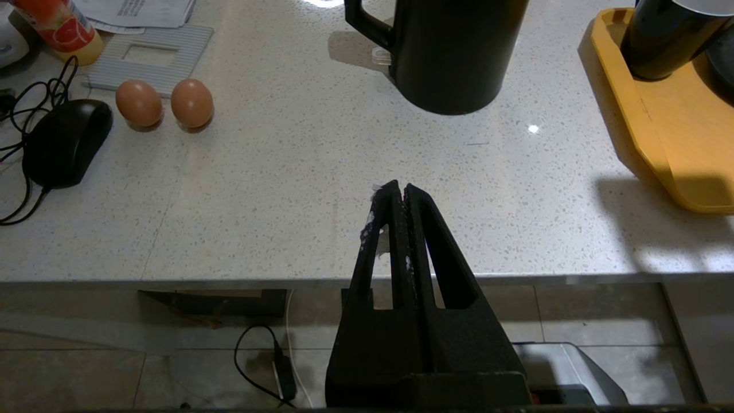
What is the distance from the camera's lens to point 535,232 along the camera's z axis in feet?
1.200

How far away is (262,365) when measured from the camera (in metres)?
1.093

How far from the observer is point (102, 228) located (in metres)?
0.377

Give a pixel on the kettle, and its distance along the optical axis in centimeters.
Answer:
[453, 52], 36.0 centimeters

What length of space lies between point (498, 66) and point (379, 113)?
137 mm

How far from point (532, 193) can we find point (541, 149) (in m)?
0.059

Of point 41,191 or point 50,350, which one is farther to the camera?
point 50,350

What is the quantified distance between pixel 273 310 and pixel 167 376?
1.168 feet

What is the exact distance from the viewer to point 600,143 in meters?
0.412

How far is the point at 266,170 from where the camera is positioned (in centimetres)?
40.2

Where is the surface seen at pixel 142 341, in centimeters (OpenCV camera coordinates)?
(-59.0, 33.8, 95.9)

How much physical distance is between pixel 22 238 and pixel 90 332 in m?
0.545

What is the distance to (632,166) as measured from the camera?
398 millimetres

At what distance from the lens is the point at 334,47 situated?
0.483 m

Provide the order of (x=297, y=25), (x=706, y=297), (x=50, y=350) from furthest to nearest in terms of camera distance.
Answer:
(x=50, y=350)
(x=706, y=297)
(x=297, y=25)

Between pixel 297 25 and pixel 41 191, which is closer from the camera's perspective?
pixel 41 191

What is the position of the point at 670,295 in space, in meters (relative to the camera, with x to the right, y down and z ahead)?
(0.845, 0.234, 1.029)

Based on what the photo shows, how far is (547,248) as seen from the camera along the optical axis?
0.358 meters
